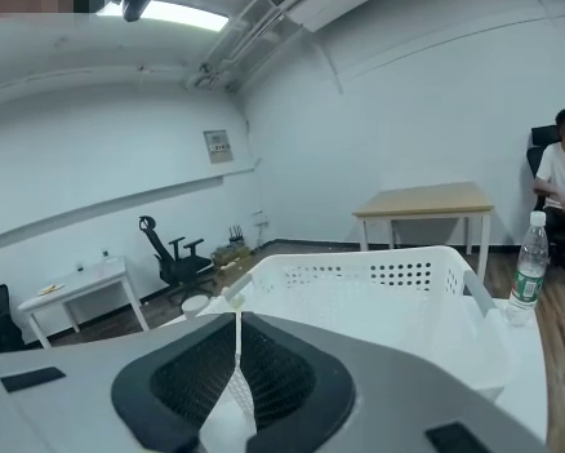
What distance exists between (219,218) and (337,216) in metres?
1.79

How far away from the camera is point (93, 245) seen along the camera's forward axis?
5.480ft

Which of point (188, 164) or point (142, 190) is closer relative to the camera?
point (142, 190)

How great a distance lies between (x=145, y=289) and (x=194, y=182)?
5.615 feet

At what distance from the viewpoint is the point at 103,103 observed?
1.59m

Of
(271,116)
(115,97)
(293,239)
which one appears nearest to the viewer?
(115,97)

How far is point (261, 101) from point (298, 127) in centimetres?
87.4

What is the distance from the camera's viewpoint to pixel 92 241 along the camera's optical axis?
166.0cm

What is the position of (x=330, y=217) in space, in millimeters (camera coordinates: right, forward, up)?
(704, 2882, 128)

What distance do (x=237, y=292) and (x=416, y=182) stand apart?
7.908 ft

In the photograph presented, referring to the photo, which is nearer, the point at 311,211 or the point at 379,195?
the point at 379,195

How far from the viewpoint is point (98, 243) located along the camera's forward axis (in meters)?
1.72

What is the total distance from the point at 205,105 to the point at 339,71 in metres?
2.08

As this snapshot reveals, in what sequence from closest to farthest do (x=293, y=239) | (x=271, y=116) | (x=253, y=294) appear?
(x=253, y=294), (x=271, y=116), (x=293, y=239)

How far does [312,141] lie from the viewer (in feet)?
8.69

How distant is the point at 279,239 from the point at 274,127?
197.1cm

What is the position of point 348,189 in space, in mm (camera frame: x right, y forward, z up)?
(885, 2583, 483)

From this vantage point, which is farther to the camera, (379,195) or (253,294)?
(379,195)

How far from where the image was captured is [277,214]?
3.51 metres

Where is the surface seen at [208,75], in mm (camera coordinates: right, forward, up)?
(-1028, 2372, 2335)

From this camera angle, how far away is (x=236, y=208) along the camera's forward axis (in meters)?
3.24

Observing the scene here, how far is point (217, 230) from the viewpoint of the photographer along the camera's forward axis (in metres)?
2.98

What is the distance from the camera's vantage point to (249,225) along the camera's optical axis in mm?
3441
